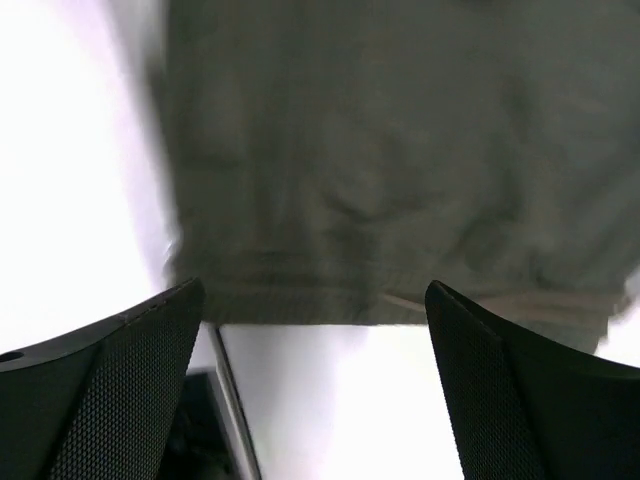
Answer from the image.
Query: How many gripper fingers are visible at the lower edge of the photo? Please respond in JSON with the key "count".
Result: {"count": 2}
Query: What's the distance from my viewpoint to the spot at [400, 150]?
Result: Roughly 26.3 cm from the viewpoint.
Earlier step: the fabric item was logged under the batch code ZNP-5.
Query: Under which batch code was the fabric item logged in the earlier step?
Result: The fabric item was logged under batch code ZNP-5.
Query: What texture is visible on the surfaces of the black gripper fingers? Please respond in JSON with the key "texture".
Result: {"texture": "ribbed"}
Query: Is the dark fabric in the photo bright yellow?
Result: No, it is not.
